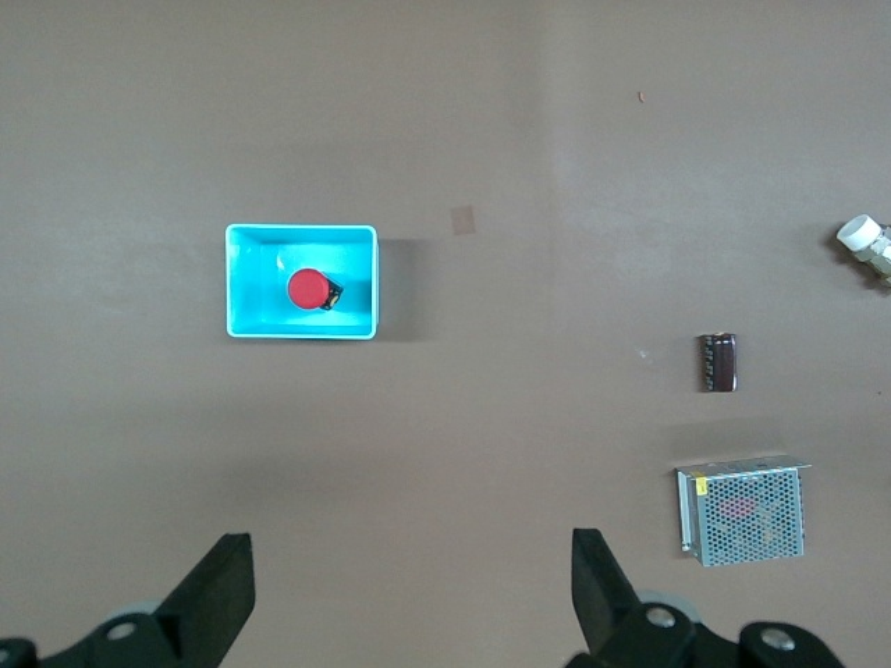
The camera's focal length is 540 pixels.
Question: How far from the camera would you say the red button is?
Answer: The distance from the camera to the red button comes out to 20 inches.

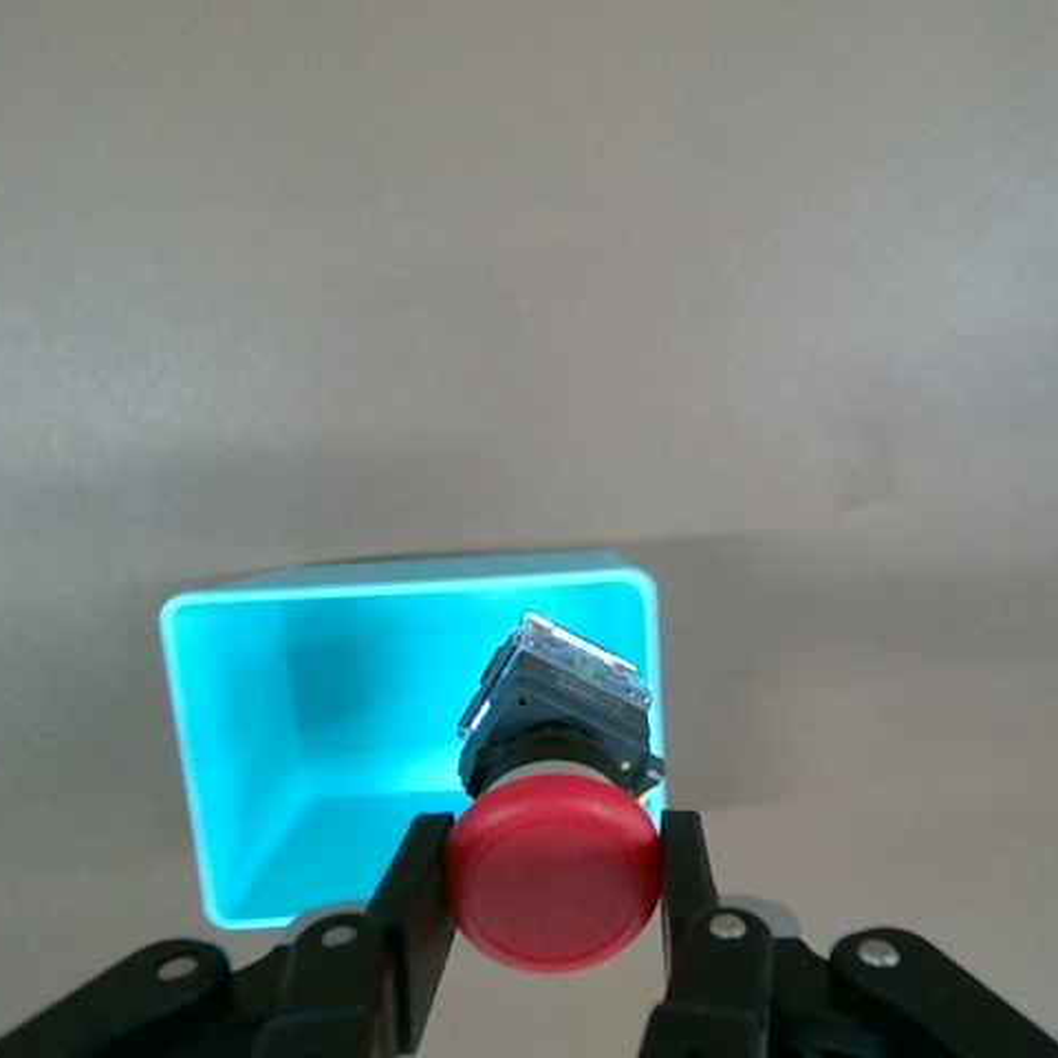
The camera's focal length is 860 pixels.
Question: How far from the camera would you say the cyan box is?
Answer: The distance from the camera to the cyan box comes out to 13 inches.

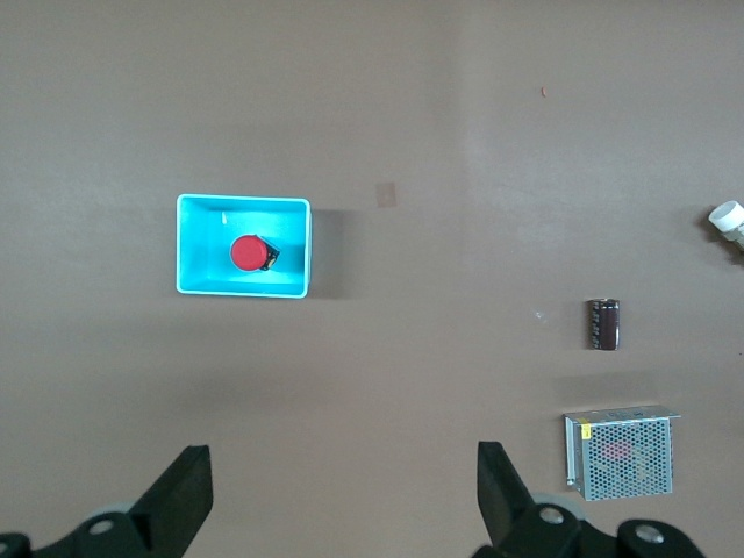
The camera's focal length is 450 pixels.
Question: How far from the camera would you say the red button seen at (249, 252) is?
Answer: The distance from the camera to the red button seen at (249, 252) comes out to 19 inches.

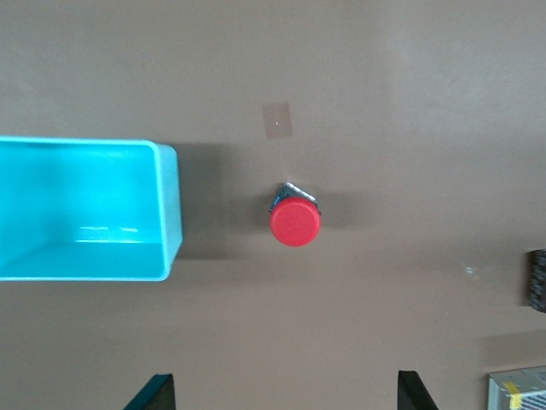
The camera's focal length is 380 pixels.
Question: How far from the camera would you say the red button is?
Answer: The distance from the camera to the red button comes out to 11 inches.

